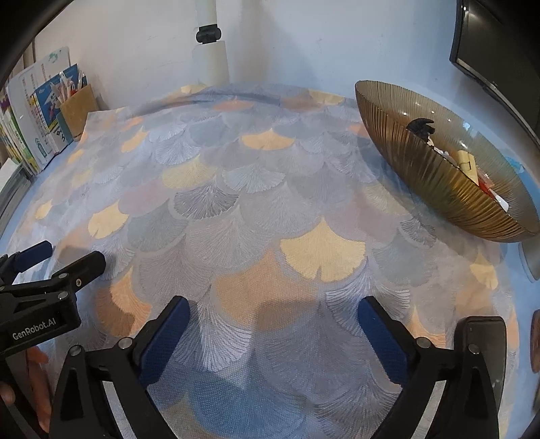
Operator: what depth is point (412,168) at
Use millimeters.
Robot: 118 millimeters
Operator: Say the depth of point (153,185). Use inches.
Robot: 6.7 inches
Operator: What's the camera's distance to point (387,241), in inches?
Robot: 5.3 inches
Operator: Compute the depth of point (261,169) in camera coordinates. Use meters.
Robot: 0.179 meters
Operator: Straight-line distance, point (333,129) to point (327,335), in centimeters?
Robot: 22.9 centimeters
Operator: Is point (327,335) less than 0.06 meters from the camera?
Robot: no
